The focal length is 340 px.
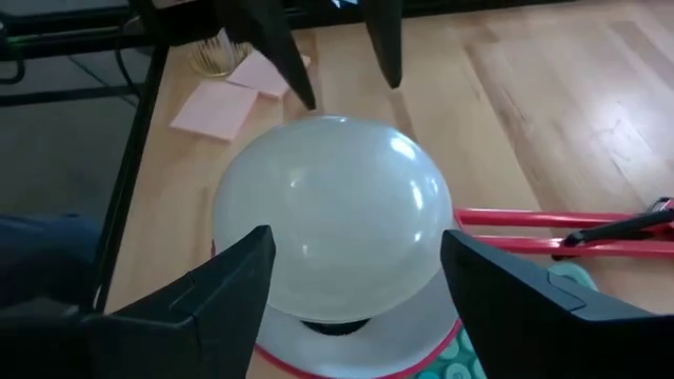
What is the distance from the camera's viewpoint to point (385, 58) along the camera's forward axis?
0.165 meters

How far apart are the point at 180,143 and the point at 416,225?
0.321 meters

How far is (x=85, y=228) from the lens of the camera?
43.2cm

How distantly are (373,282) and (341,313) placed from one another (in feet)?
0.052

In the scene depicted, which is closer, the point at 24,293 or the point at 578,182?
the point at 578,182

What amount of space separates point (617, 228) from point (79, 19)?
66.6cm

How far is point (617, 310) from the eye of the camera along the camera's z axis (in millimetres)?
60

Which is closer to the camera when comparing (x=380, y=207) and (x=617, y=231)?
(x=380, y=207)

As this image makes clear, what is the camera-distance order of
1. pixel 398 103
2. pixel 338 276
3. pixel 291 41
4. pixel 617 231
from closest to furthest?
pixel 338 276 < pixel 291 41 < pixel 617 231 < pixel 398 103

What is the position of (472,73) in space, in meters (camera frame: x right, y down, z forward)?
(0.166, -0.141, 0.409)

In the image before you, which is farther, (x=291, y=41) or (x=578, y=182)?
(x=578, y=182)

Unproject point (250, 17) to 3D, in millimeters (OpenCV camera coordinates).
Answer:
(-39, -80, 157)

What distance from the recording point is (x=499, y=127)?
0.361 meters

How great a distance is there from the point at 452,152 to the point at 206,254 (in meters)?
0.256

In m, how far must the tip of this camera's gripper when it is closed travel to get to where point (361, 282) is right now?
0.021

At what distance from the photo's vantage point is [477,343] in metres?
0.089

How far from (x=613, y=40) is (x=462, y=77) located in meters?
0.208

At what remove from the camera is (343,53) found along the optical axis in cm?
44.3

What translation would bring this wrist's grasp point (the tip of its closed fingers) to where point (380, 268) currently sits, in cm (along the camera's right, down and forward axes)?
(0.6, 1.0, 1.6)

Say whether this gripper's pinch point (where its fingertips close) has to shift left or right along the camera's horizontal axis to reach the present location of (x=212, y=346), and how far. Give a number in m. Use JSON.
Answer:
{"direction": "left", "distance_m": 0.033}

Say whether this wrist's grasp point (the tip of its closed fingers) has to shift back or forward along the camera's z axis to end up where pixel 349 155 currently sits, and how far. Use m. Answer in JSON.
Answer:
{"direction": "forward", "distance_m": 0.028}

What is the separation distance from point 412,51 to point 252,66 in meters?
0.205

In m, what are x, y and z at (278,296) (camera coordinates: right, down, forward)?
(-0.020, 0.038, 0.124)

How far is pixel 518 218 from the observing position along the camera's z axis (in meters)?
0.278

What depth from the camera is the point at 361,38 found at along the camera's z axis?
458 millimetres

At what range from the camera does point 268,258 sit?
0.097 m

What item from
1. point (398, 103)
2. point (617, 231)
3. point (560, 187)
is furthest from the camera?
point (398, 103)
